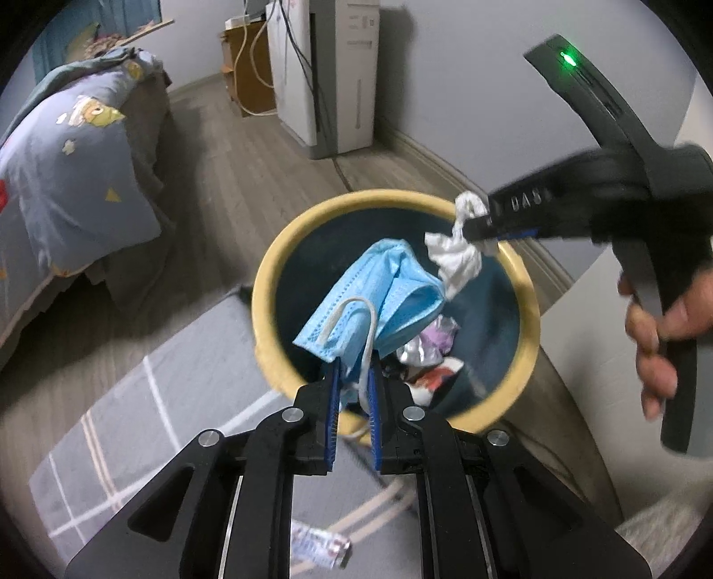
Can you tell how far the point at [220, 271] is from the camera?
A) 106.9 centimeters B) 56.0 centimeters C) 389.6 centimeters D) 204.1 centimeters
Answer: B
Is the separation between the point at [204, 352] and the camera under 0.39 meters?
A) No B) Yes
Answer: B
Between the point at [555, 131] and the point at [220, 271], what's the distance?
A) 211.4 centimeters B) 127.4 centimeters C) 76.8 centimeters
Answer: C
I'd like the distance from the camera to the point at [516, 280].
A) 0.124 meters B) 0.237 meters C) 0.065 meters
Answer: B
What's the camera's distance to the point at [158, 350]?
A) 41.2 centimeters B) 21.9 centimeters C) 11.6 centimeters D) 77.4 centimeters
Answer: B
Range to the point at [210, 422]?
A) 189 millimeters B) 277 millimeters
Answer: A
